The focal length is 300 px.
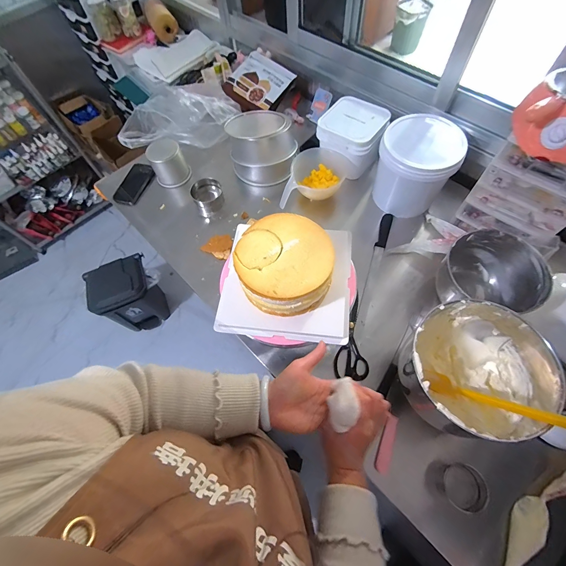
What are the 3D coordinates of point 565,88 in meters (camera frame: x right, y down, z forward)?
(0.498, -0.343, 0.528)

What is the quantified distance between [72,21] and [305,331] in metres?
1.77

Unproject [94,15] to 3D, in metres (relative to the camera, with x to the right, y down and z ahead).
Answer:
(-0.779, -1.105, 1.238)

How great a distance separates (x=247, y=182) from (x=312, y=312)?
1.831ft

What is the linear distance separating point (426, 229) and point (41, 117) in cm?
177.9

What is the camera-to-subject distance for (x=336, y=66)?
104.2 centimetres

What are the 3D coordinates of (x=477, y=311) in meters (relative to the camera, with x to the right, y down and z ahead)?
(0.363, 0.052, 0.559)

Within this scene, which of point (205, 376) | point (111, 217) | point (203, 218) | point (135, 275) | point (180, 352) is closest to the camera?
point (205, 376)

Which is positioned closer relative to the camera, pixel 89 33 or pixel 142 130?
pixel 142 130

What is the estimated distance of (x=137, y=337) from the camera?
1.50m

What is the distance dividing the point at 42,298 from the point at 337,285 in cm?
172.1

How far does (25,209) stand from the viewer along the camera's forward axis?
1.53 meters

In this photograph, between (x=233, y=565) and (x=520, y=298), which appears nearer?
(x=233, y=565)

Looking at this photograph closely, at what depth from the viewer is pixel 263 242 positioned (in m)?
0.58

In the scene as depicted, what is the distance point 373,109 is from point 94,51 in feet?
4.69

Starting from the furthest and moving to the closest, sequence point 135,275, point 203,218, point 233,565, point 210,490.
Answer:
point 135,275
point 203,218
point 210,490
point 233,565

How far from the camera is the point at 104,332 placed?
151.0cm

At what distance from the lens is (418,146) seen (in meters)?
0.73

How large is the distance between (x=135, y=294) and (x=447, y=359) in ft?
3.77

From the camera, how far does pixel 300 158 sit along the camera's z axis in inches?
34.30

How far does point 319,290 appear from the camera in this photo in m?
0.55

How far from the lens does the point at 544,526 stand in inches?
20.14

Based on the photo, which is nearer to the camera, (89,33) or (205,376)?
(205,376)
